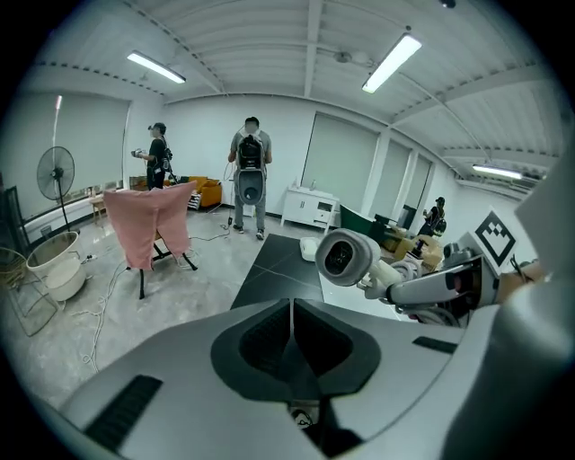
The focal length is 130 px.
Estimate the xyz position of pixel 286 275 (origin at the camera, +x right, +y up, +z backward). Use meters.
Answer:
(-0.010, -0.113, -0.346)

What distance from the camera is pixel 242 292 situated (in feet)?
0.891

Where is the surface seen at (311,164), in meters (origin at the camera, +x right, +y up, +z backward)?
(0.482, 1.534, -2.884)

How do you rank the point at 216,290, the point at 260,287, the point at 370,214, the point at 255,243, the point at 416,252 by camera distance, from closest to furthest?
the point at 260,287
the point at 416,252
the point at 216,290
the point at 255,243
the point at 370,214

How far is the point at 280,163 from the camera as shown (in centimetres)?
283.4

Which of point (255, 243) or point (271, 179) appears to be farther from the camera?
point (271, 179)

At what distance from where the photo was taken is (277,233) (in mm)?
2435

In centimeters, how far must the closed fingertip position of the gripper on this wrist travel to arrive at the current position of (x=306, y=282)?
24.3

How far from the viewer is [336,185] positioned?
300.7cm

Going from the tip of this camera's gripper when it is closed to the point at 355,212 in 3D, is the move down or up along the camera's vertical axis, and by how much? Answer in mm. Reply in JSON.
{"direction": "up", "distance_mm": 466}

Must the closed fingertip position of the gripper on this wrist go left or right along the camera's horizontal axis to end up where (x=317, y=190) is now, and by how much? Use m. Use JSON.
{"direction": "right", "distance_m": 0.637}

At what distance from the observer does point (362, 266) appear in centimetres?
12.6

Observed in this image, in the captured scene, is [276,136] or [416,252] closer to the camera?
[416,252]

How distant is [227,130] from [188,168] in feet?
4.645

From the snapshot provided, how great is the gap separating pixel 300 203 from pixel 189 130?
3425mm

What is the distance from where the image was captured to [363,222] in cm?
245.0

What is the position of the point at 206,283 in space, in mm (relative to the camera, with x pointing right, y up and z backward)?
(-769, -471, -1089)

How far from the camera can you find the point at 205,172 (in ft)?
9.517

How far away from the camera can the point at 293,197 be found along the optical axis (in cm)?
255.5

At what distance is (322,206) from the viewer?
260.6 cm

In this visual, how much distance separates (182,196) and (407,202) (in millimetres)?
4610

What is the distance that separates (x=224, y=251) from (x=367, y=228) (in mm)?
2539

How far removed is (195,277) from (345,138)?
3676 millimetres

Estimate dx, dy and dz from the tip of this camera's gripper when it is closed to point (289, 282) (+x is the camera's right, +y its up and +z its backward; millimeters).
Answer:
(-9, -72, -215)

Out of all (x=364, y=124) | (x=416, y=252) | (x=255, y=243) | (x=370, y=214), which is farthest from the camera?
(x=370, y=214)

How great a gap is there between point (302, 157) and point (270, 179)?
0.858 metres

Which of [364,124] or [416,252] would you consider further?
[364,124]
